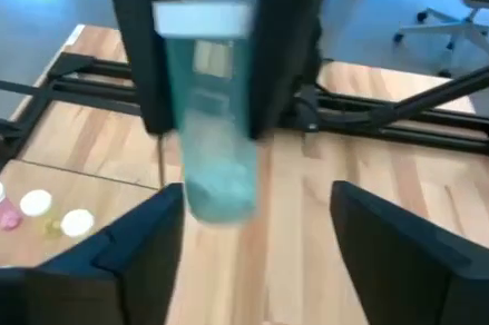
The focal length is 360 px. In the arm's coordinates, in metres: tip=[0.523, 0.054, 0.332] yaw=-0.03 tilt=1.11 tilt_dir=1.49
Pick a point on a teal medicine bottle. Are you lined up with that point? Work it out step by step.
Teal medicine bottle: pixel (215, 144)
Going straight down, the gripper lands at: (257, 198)
Offset right in the picture ≈ -0.014 m
Offset up in the picture ≈ 0.002 m
Picture right, in the arm's axes = (cos(yaw), sin(yaw)) = (cos(-0.03), sin(-0.03)) = (1.000, -0.030)
Picture up, in the arm's axes = (-sin(yaw), cos(yaw)) = (0.030, 1.000)
Move = offset right · picture right + offset up · picture up = -0.014 · (1.000, -0.030) + 0.002 · (0.030, 1.000) = (-0.014, 0.002) m
Goal = tip + move = (0.523, 0.054) + (-0.014, 0.002) = (0.509, 0.056) m
Distance to move = √((-0.014)² + 0.002²) = 0.014 m
Lined up (within 0.02 m)? 0.014 < 0.02, so yes
